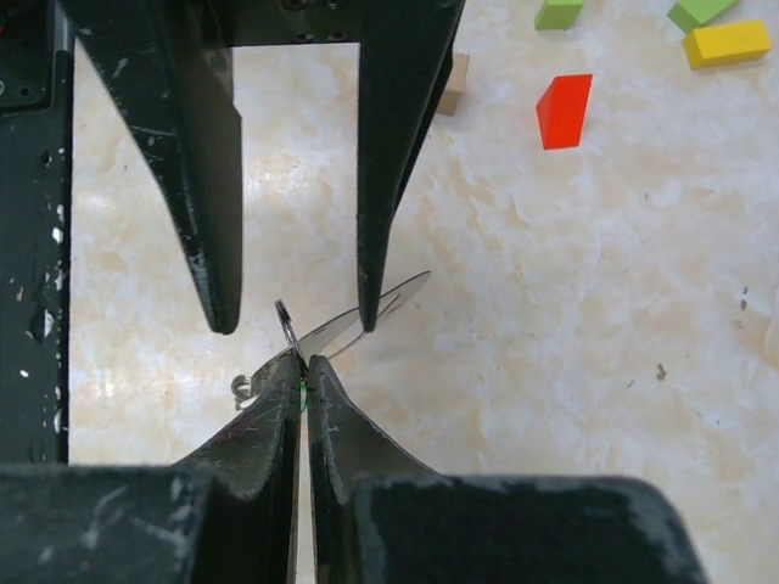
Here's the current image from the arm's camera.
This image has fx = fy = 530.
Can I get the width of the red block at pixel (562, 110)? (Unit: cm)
3.2 cm

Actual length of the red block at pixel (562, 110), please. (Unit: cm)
4.8 cm

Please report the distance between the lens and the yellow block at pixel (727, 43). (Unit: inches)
14.5 in

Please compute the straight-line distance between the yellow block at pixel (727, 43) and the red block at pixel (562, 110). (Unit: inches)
5.4 in

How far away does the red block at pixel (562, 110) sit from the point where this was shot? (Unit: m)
0.352 m

